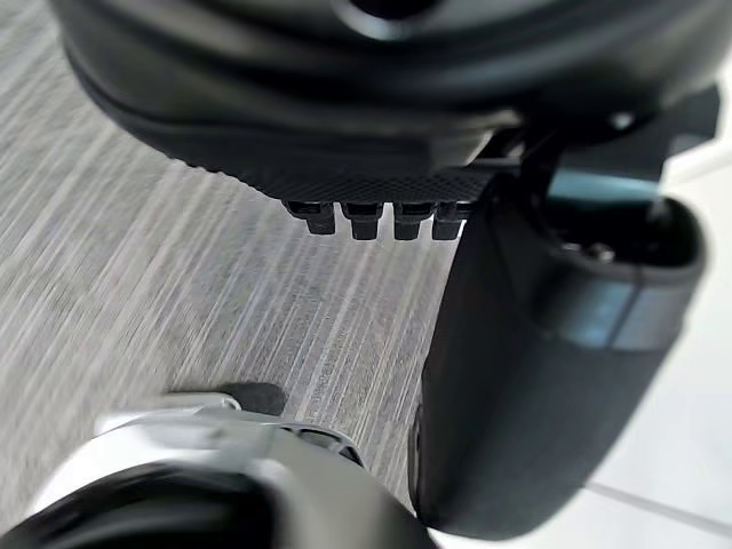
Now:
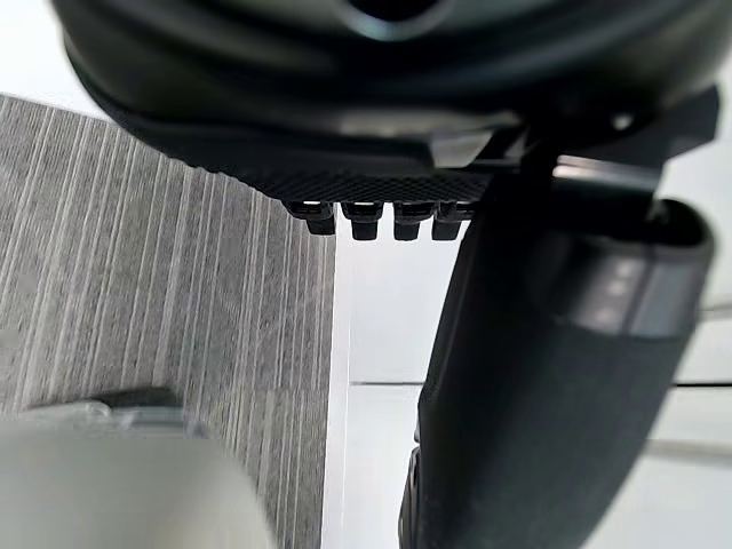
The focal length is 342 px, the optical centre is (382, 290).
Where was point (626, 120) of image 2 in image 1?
on the gripper
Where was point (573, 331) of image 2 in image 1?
on the gripper
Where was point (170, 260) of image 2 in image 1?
[349, 286]
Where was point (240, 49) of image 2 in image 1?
on the gripper
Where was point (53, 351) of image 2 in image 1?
[251, 335]
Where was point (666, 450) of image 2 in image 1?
out of view
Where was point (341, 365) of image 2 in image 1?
hidden
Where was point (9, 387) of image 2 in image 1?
[214, 354]
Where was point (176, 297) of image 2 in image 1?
[344, 318]
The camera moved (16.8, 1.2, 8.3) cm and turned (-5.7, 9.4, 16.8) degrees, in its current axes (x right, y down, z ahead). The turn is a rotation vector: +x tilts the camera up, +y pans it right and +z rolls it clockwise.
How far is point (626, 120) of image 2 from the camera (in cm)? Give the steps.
In image 1: it moves with the camera, so can't triangulate
Depth by eye ≈ 4.8 cm
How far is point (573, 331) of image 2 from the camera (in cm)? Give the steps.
In image 1: it moves with the camera, so can't triangulate
Depth by eye ≈ 4.4 cm
